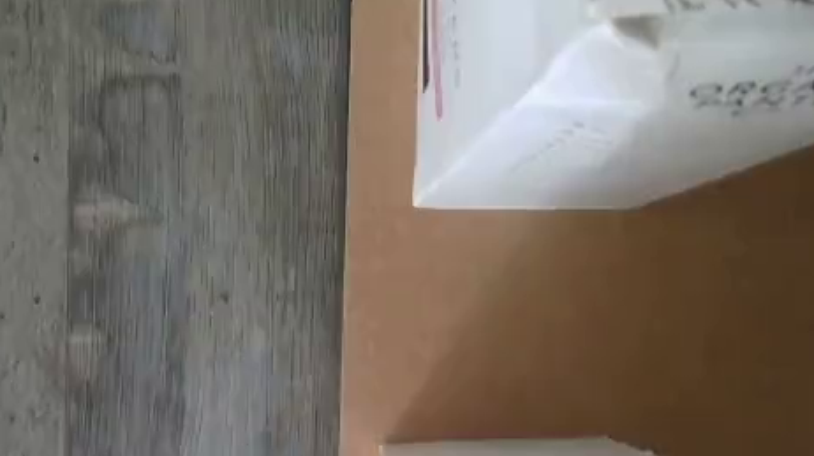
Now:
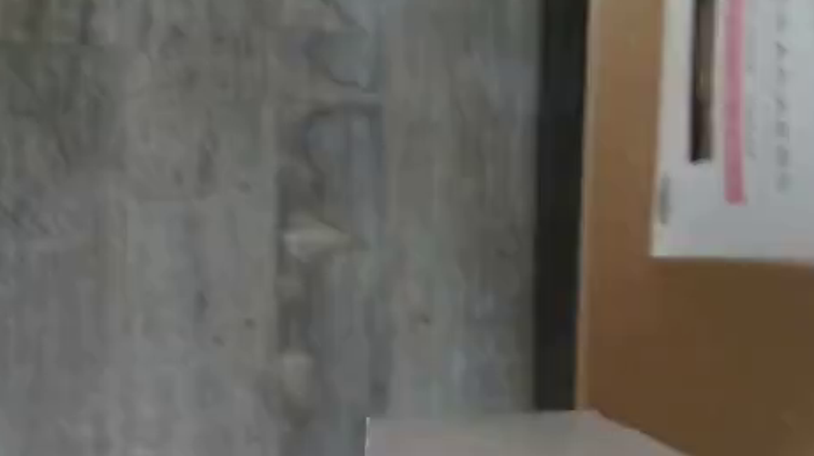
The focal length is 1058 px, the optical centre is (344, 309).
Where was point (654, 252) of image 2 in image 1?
[415, 201]
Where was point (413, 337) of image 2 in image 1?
[211, 315]
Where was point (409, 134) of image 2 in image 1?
[207, 107]
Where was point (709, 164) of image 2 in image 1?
[430, 85]
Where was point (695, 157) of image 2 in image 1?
[424, 83]
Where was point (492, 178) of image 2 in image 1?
[293, 153]
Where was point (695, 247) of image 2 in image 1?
[429, 177]
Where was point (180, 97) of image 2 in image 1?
out of view
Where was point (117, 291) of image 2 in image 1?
out of view
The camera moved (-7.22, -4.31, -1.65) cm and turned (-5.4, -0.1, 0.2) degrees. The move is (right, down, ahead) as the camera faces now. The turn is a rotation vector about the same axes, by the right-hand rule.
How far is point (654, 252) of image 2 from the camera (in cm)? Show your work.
Same point in image 1: (415, 201)
Lens distortion: small
With the camera's turn undone = (415, 201) rotated by (5.4, 0.1, -0.2) degrees = (417, 99)
Disparity in x = 417 − 654 = -237 px
Pixels from centre = 417 − 344 = 73 px
Depth = (focal length × move right − pixels from centre × move ahead) / disparity = (1058 × (-7.22) − 73 × (-1.65)) / (-237) = (-7638.76 − (-120.45)) / (-237) = -7518.31 / (-237) = 31.7 cm
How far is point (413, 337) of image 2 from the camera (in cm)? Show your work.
Same point in image 1: (211, 315)
Lens distortion: small
With the camera's turn undone = (211, 315) rotated by (5.4, 0.1, -0.2) degrees = (212, 216)
Disparity in x = 212 − 413 = -201 px
Pixels from centre = 212 − 344 = -132 px
Depth = (focal length × move right − pixels from centre × move ahead) / disparity = (1058 × (-7.22) − (-132) × (-1.65)) / (-201) = (-7638.76 − 217.8) / (-201) = -7856.56 / (-201) = 39.1 cm
